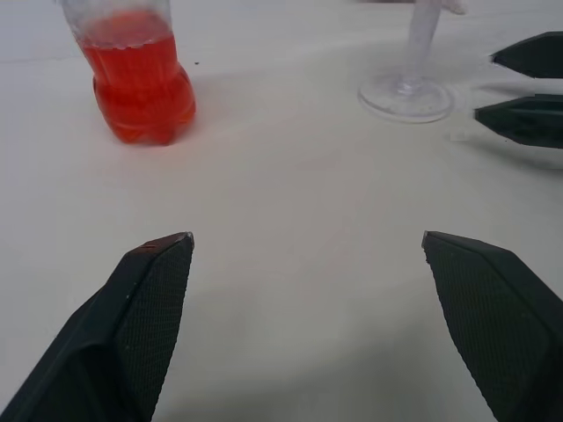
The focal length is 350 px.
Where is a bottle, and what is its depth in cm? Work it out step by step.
Pixel: (143, 91)
Edge pixels: (93, 77), (176, 56)
Apparent size = √((176 − 93)² + (77 − 56)²) = 86 px
Physical size ≈ 4.7 cm
Distance from the camera = focal length × physical size / apparent size = 350 × 4.7 / 86 = 19.1 cm
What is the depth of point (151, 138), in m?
0.21
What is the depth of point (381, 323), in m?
0.12
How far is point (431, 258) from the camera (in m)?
0.10
